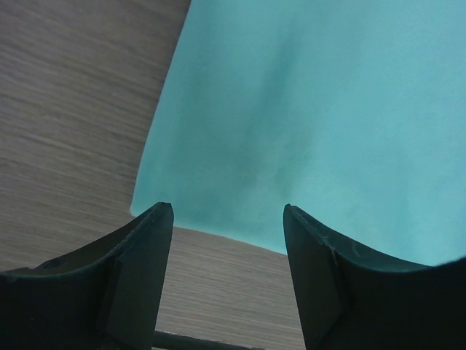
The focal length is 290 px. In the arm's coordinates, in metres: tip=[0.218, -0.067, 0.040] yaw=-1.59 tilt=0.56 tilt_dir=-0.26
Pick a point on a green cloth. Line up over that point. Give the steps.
Green cloth: at (321, 106)
Where the gripper would land: (221, 192)
Gap right in the picture: about 0.059 m
Gap up in the picture: about 0.050 m
Picture right, in the arm's axes = (cos(yaw), sin(yaw)) = (cos(-1.59), sin(-1.59)) = (-0.019, -1.000)
Picture up, in the arm's axes = (-sin(yaw), cos(yaw)) = (1.000, -0.019)
Move = gap right * picture right + gap up * picture up = 0.059 * (-0.019, -1.000) + 0.050 * (1.000, -0.019) = (0.049, -0.060) m
Target = tip + move = (0.218, -0.067) + (0.049, -0.060) = (0.267, -0.127) m
Distance to move = sqrt(0.049^2 + (-0.060)^2) = 0.077 m
Lined up to begin with (within 0.02 m)? 0.077 >= 0.02, so no
